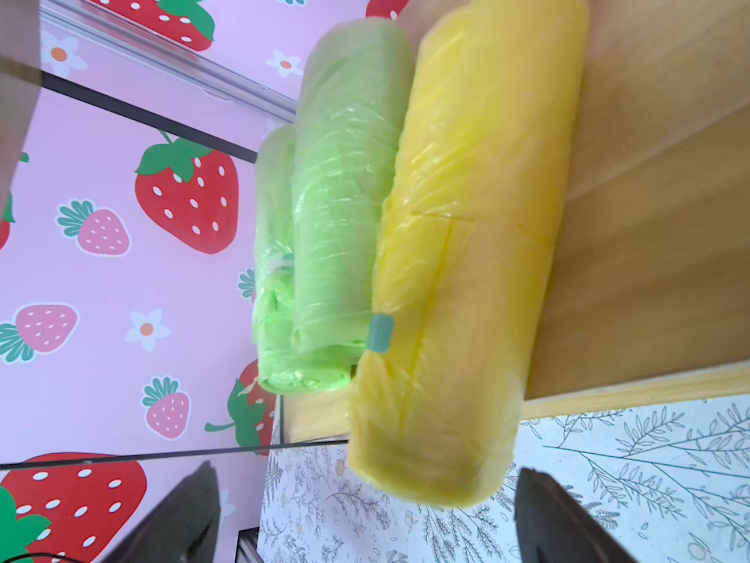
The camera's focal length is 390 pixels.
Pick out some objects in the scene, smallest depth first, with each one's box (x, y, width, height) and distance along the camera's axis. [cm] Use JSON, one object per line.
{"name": "green plastic bag roll", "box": [292, 19, 122, 344], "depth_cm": 15.9}
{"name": "green plastic bag roll", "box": [253, 126, 97, 268], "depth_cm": 18.3}

